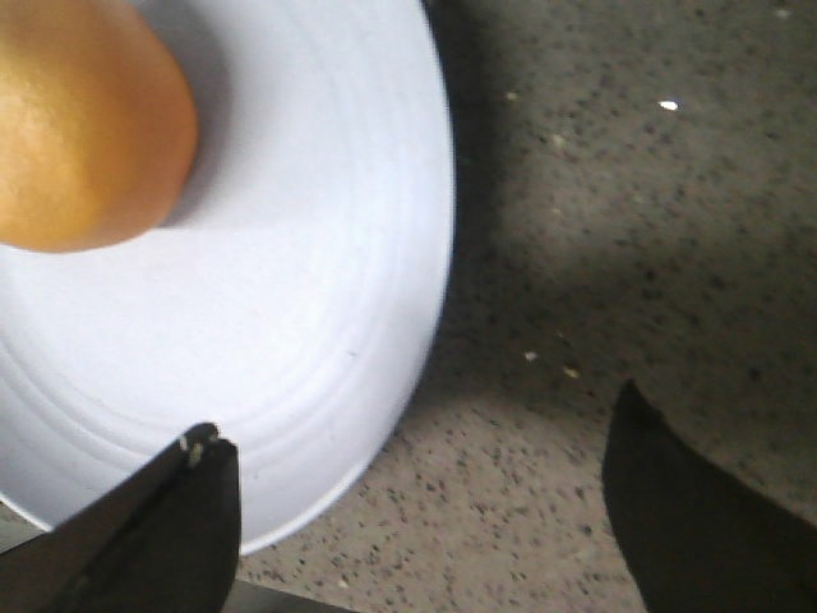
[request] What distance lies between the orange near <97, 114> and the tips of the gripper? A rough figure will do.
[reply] 4 inches.
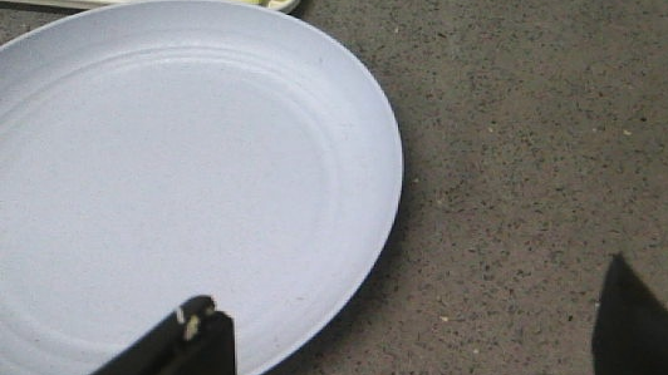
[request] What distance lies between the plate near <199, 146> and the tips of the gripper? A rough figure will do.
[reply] 9 inches.
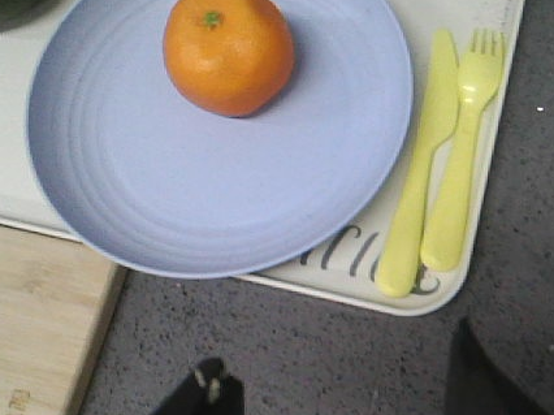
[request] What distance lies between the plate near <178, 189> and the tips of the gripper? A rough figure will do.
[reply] 11 inches.
